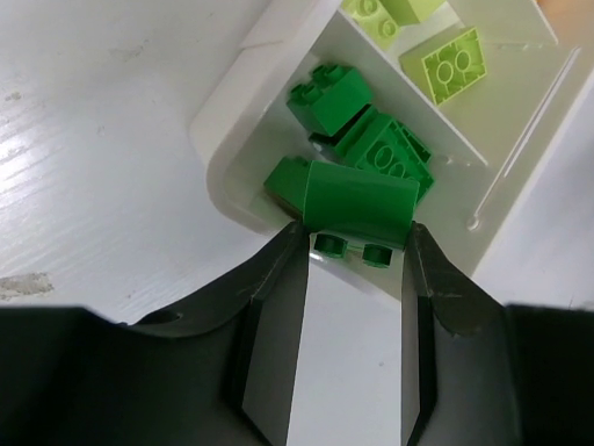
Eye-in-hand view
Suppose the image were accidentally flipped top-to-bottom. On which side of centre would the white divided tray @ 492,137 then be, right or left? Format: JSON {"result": "right"}
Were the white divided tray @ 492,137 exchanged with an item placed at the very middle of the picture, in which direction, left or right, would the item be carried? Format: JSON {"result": "right"}
